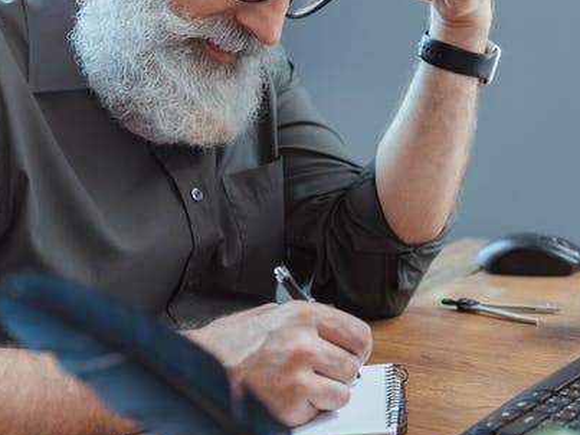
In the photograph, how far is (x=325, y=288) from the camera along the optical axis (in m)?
1.80

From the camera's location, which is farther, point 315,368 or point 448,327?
point 448,327

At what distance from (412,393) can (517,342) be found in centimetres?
23

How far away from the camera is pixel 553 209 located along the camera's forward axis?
9.88ft

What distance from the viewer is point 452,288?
1778 millimetres

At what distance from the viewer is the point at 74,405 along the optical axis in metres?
1.18

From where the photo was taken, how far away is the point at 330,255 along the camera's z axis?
1782 mm

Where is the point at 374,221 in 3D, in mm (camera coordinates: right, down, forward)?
(110, 5, 1762)

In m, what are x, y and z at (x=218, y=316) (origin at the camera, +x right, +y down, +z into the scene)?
(-0.09, 0.13, 1.74)

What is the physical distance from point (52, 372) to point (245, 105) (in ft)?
1.77

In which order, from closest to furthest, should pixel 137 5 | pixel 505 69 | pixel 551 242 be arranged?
1. pixel 137 5
2. pixel 551 242
3. pixel 505 69

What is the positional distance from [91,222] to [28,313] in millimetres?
794

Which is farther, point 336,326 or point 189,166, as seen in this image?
point 189,166

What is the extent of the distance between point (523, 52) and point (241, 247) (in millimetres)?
1403

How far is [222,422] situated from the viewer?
30.4 inches

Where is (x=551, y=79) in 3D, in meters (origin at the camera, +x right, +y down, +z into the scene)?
(0.57, -0.30, 2.95)

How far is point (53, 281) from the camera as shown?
0.77 meters

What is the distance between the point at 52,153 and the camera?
4.99 ft

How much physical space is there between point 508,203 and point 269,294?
1379 mm

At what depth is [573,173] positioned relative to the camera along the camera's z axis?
9.76ft

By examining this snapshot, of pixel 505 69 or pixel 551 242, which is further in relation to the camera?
pixel 505 69

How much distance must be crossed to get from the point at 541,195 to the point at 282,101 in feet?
4.08

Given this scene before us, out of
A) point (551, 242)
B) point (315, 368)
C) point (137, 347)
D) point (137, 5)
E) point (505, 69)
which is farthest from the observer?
point (505, 69)
